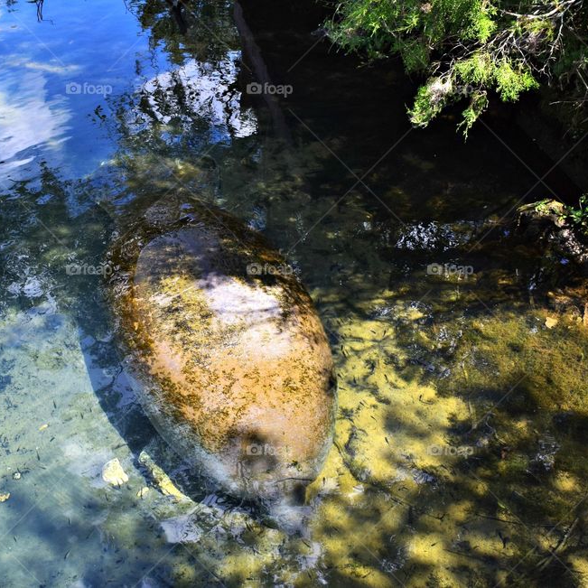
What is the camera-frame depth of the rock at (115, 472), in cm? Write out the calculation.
Edges: (106, 462), (121, 486)
True size parallel to the image plane ≈ 24.9 cm
Size in the image = sqrt((121 - 106)^2 + (486 - 462)^2) = 28 px
Focal length ≈ 500 px
Depth = focal length * true size / size in the image = 500 * 24.9 / 28 = 444.6 cm
